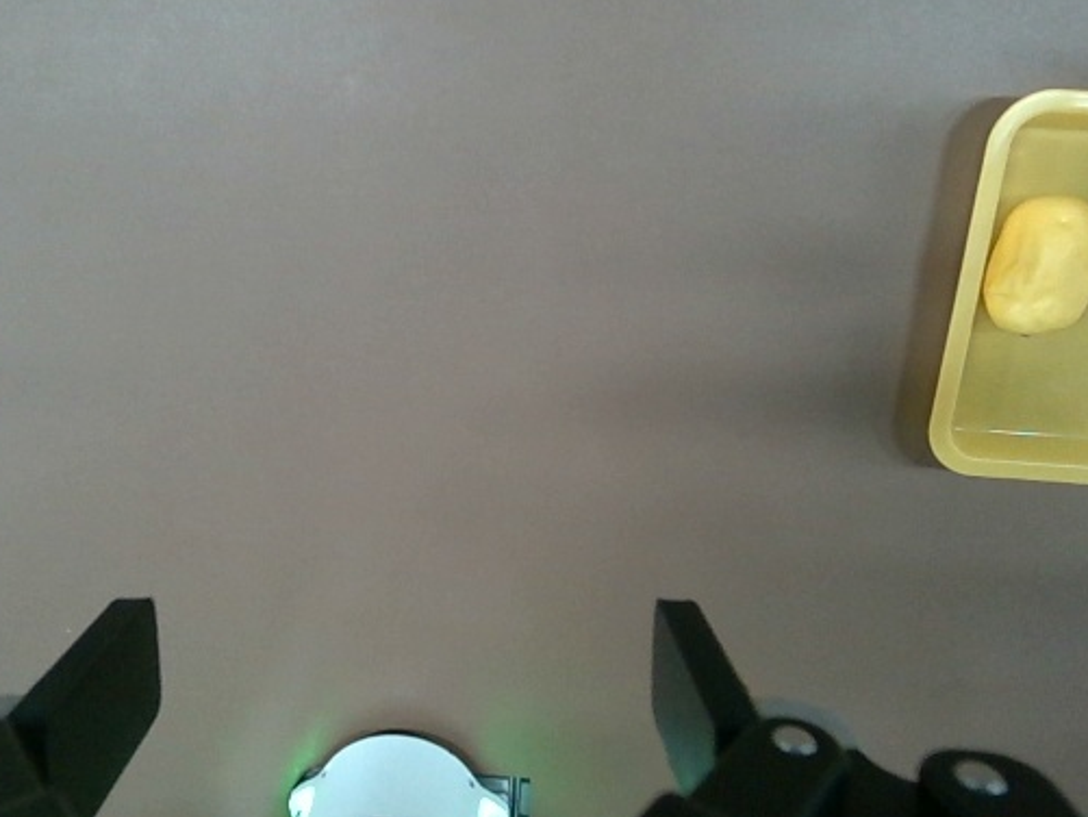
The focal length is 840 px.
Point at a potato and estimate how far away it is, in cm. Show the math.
Location: (1043, 266)
Edge pixels: (1024, 334), (1070, 196)
Apparent span = sqrt((1070 - 1024)^2 + (334 - 196)^2) = 145 px
Real span: about 9.2 cm
Distance from the camera = focal length * real span / apparent span = 840 * 9.2 / 145 = 53.3 cm
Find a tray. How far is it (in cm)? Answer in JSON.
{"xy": [978, 440], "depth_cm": 59.8}
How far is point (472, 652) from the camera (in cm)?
68.0
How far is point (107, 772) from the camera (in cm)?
13.1
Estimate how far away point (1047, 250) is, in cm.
53.1
